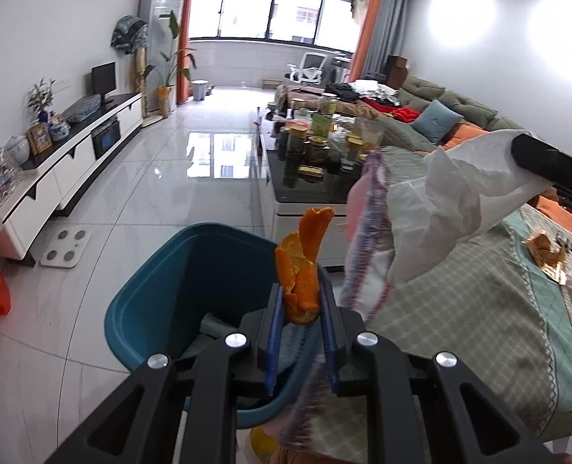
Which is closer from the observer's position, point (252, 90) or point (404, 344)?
point (404, 344)

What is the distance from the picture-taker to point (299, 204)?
808mm

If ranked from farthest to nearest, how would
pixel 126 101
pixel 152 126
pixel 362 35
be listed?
1. pixel 362 35
2. pixel 152 126
3. pixel 126 101

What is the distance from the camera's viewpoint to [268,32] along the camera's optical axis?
348.4 cm

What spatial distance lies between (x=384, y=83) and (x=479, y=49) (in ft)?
4.697

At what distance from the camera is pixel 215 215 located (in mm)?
1321

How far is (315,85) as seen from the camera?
10.963 feet

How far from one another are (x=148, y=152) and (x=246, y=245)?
6.396ft

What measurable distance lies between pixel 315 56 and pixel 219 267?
156.65 inches

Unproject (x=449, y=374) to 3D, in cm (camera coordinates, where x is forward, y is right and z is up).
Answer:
(5.2, 4.3, -3.9)

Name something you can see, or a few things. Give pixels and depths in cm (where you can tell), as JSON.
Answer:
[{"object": "black coffee table", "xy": [302, 185], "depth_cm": 90.2}, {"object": "open blue bin", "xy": [163, 282], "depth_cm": 26.3}, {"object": "crumpled white tissue", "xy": [450, 215]}, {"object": "white scale", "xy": [67, 249]}]

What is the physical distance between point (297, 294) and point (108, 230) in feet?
4.441

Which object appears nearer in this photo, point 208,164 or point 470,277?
point 470,277

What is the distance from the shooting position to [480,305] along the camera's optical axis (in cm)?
16.8

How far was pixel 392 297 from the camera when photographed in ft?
0.554

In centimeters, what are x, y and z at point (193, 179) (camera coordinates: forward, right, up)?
(155.8, -59.3, 32.9)

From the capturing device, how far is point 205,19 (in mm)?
3133

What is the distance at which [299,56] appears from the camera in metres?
3.702
